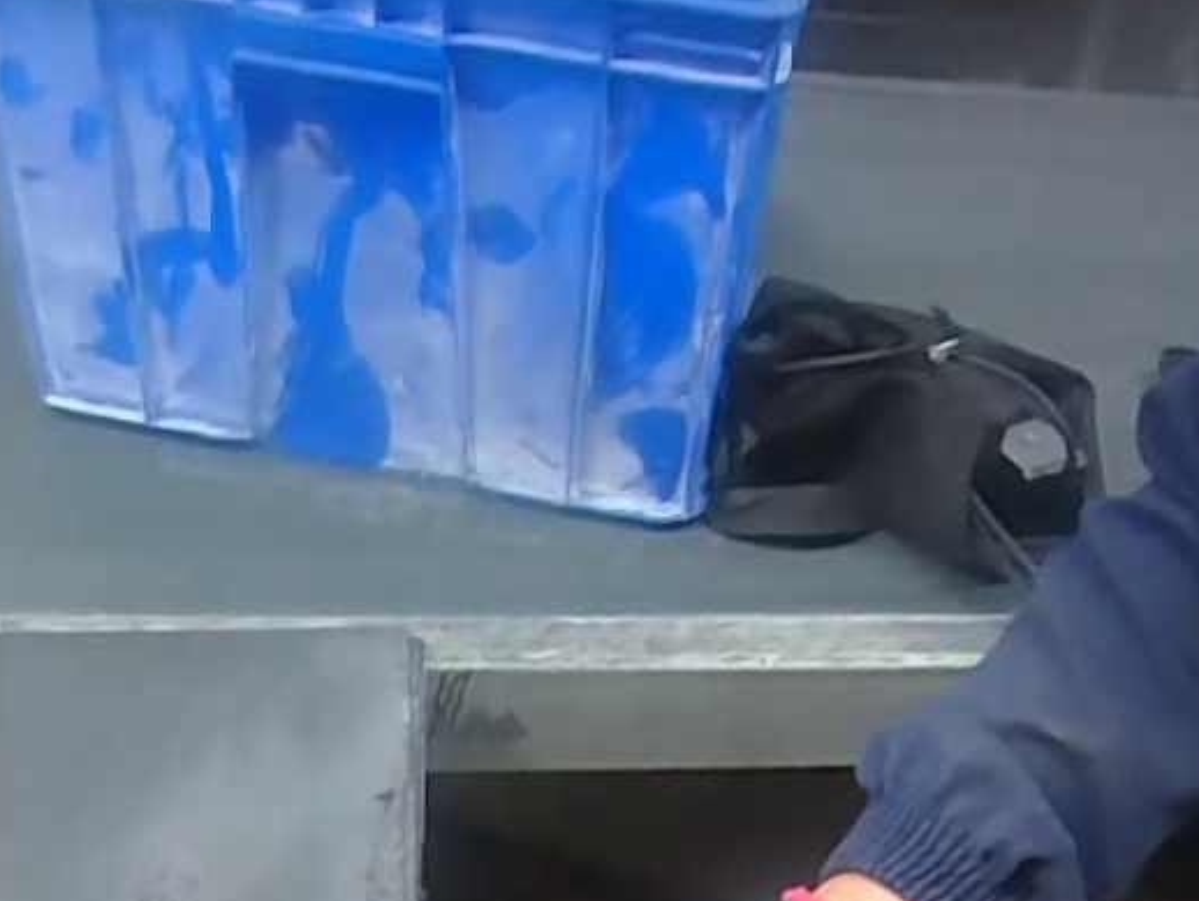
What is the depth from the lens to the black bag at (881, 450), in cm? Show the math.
Edges: (718, 404), (1102, 481)
Actual size across the view: about 21.1 cm
Size in pixels = sqrt((1102 - 718)^2 + (481 - 404)^2) = 392 px
Focal length: about 1290 px
Depth = focal length * actual size / size in pixels = 1290 * 21.1 / 392 = 69.4 cm
